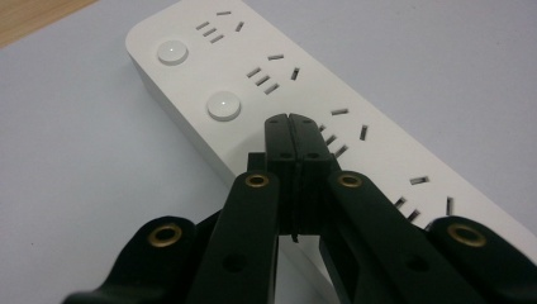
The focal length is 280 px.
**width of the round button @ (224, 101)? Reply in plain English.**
Edge to edge, the round button @ (224, 101) spans 1.4 cm.

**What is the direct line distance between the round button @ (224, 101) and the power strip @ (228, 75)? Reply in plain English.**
A string stretched from the round button @ (224, 101) to the power strip @ (228, 75) would measure 1.7 cm.

